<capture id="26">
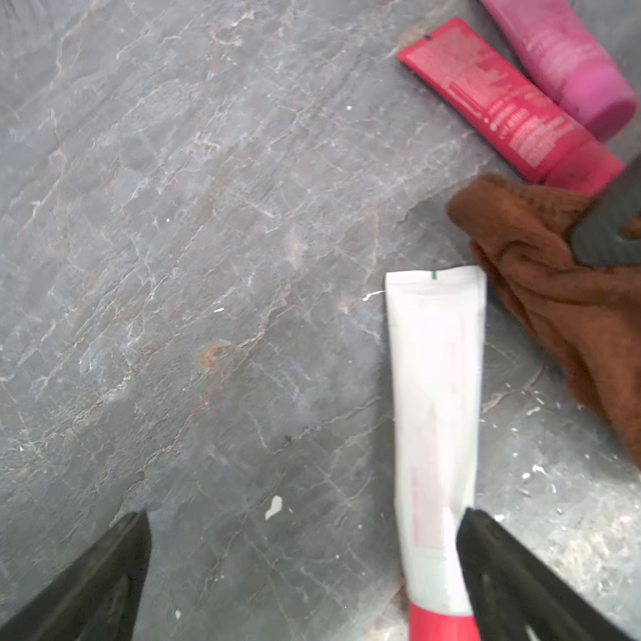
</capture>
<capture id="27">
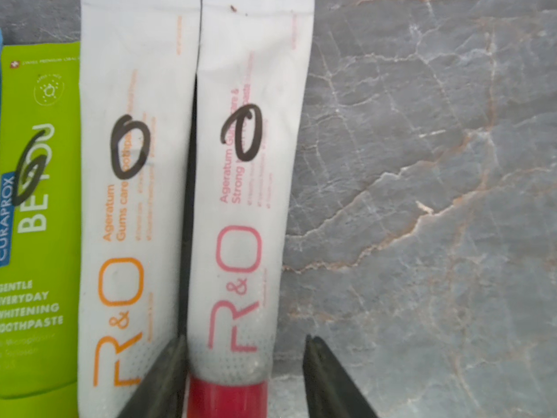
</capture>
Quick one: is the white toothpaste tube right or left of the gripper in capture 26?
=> right
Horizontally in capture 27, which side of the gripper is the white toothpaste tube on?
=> left
